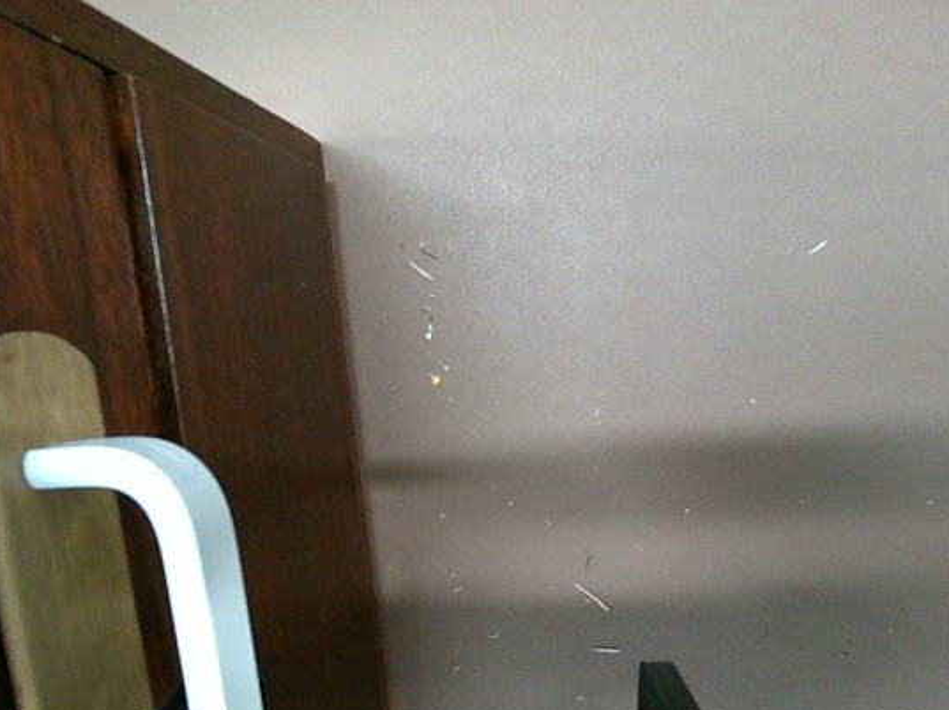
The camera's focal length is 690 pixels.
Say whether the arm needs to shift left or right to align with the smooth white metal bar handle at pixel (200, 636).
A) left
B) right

A

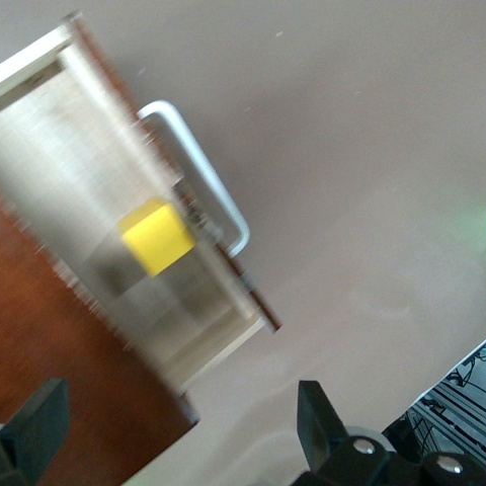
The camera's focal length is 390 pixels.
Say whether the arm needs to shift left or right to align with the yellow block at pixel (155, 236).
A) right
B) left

B

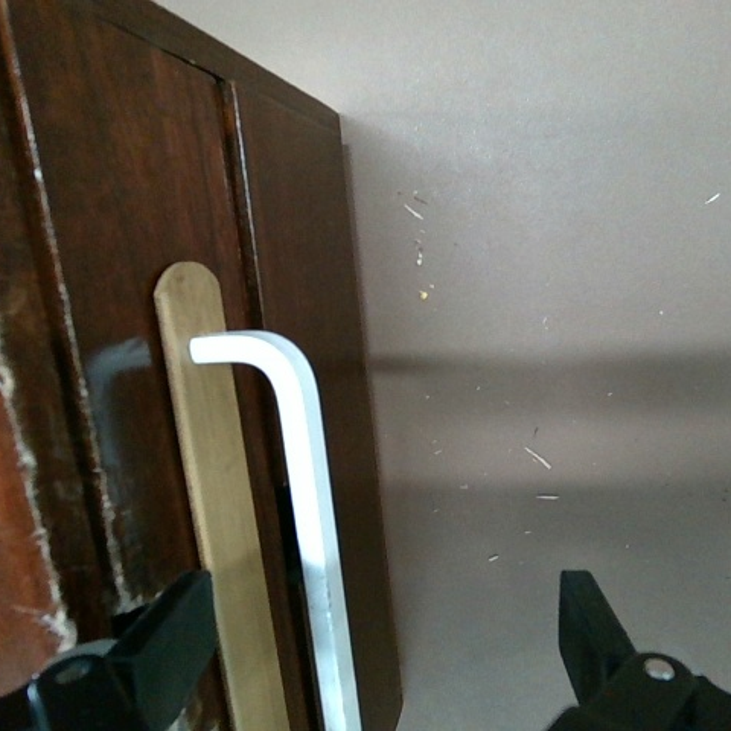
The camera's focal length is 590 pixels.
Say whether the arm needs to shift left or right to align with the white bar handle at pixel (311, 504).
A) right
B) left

B

